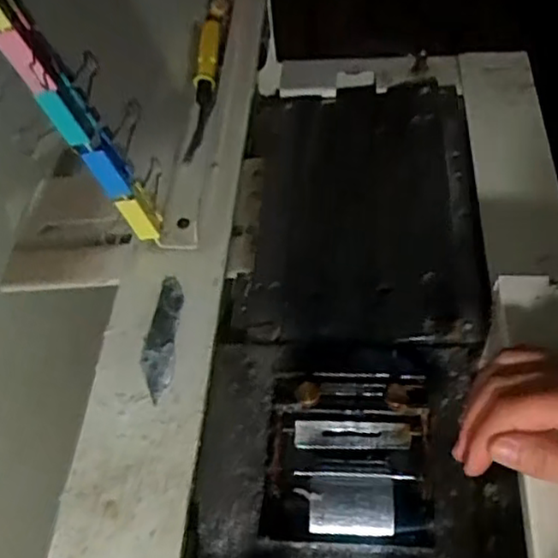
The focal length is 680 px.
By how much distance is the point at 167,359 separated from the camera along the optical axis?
1.478 ft

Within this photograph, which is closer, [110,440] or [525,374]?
[525,374]

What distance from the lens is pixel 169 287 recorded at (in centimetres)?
49.0

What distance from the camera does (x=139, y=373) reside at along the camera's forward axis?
45.3 cm

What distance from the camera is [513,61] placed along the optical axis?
0.784m

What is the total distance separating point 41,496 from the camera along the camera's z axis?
2.753 feet

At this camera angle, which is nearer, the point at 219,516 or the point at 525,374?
the point at 525,374

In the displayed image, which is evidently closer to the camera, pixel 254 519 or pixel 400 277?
pixel 254 519

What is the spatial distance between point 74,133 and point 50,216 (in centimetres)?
41.4

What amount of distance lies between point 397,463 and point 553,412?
0.604 ft

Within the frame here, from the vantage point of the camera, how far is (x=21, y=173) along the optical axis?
798 millimetres

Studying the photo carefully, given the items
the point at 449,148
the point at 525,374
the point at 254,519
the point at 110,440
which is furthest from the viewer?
the point at 449,148

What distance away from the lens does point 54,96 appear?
1.348 feet

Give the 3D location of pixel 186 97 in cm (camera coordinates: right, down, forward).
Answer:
(-7.9, -15.6, 59.6)

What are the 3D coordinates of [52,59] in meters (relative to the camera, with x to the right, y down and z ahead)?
(-0.137, -0.133, 0.420)

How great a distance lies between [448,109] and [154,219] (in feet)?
1.266

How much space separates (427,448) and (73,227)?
0.433 meters

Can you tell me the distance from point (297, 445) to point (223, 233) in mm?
175

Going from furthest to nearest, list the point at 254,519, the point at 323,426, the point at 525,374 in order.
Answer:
1. the point at 323,426
2. the point at 254,519
3. the point at 525,374

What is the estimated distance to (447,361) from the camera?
54.7 centimetres

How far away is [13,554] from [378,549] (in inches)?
21.54

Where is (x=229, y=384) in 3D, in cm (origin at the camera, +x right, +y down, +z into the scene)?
(-4.0, 8.6, 55.0)

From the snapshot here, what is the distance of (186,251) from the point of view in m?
0.509
